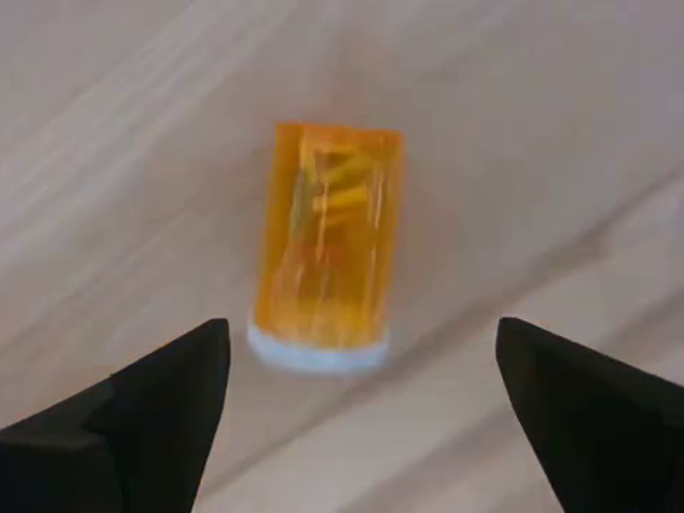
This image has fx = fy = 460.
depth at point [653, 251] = 18.9 centimetres
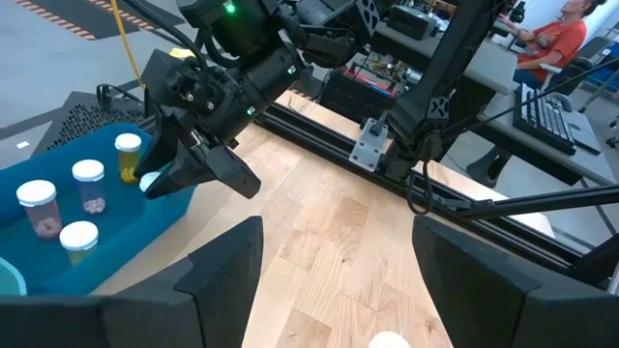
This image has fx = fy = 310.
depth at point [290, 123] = 60.4 centimetres
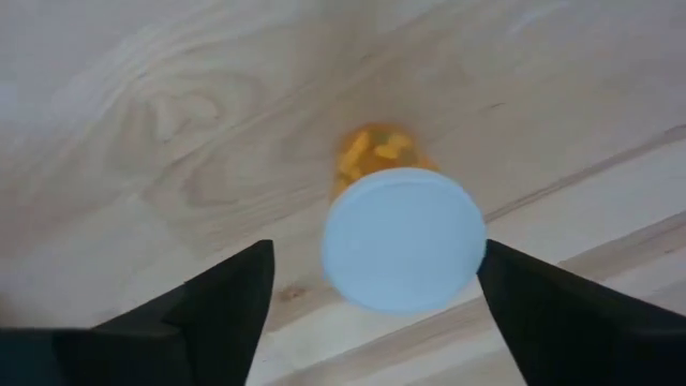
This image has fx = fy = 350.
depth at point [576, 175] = 16.2 centimetres
